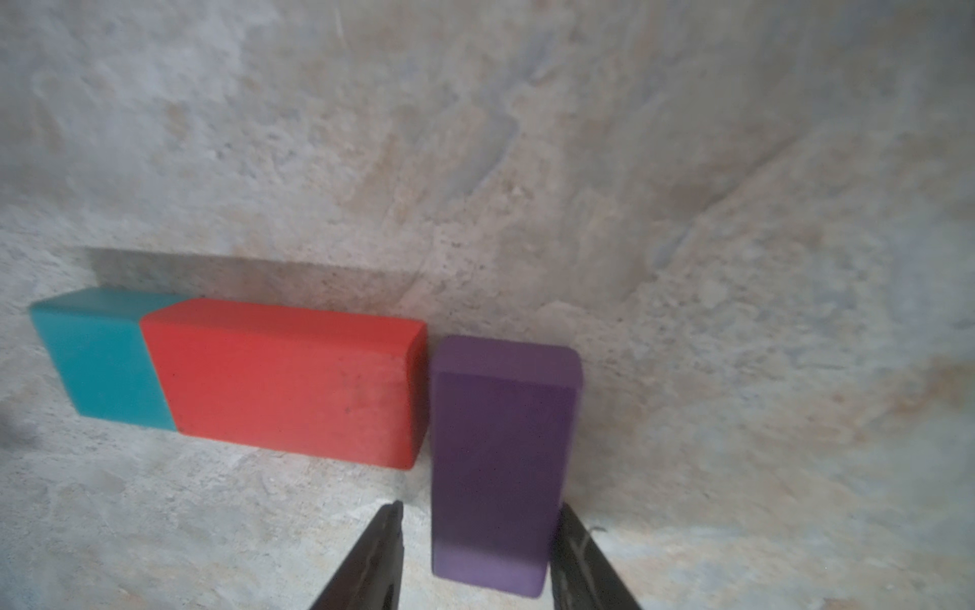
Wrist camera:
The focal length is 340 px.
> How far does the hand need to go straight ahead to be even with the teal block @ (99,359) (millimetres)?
6 mm
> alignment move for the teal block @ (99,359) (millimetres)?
left by 90 mm and up by 44 mm
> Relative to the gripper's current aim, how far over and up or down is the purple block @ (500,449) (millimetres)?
right by 5 mm and up by 33 mm
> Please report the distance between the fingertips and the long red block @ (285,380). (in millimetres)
60 mm
